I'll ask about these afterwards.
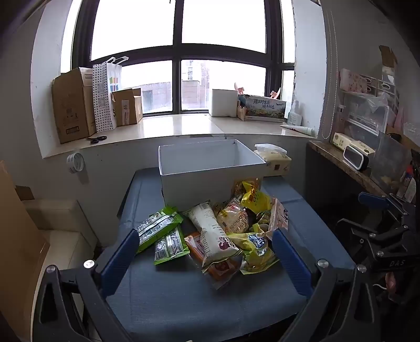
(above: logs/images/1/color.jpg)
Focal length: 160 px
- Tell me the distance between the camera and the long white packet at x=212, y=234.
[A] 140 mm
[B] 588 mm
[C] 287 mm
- [C] 287 mm
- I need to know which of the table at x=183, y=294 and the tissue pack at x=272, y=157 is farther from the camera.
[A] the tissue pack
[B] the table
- [A] the tissue pack
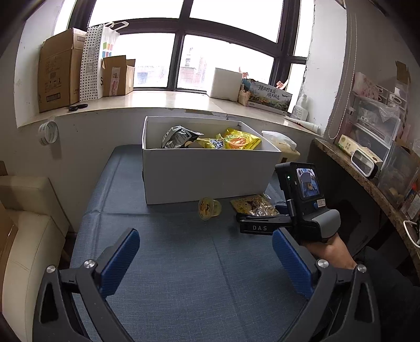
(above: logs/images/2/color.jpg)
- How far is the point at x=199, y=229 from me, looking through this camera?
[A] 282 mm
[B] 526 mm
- [A] 282 mm
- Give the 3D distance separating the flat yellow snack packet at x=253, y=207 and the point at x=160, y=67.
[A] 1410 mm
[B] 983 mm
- [B] 983 mm
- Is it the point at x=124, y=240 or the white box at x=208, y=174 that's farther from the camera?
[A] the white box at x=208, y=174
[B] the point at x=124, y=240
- [A] the white box at x=208, y=174
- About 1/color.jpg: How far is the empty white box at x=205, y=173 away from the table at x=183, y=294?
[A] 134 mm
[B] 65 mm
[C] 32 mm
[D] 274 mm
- [D] 274 mm
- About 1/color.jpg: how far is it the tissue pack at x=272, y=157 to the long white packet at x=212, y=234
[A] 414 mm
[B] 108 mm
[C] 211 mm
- [A] 414 mm
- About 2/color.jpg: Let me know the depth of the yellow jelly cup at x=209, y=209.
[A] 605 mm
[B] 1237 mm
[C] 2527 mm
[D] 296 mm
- [D] 296 mm
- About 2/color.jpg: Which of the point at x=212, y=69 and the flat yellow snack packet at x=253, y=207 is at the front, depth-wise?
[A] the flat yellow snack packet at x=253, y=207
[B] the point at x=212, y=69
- [A] the flat yellow snack packet at x=253, y=207
